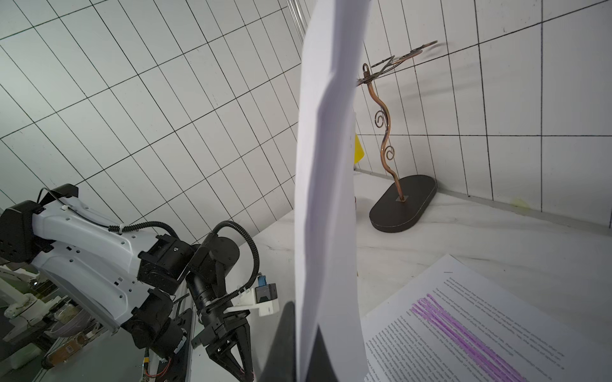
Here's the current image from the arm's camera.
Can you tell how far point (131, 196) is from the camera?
680 millimeters

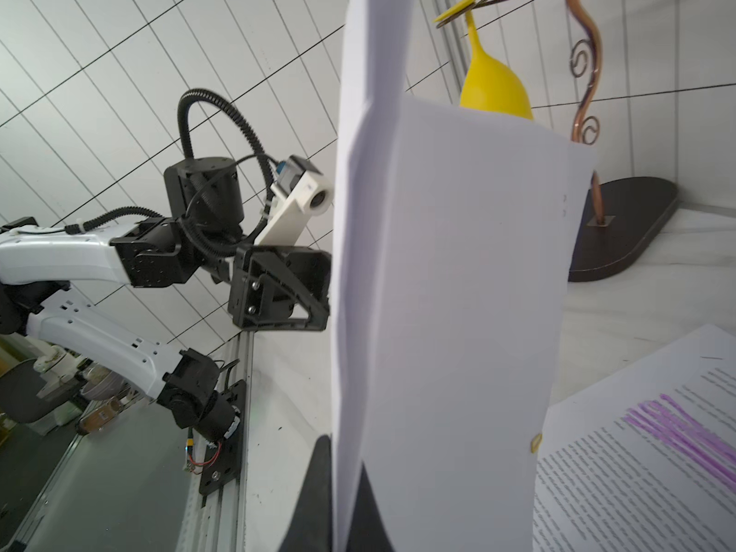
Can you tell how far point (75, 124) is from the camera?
530 millimeters

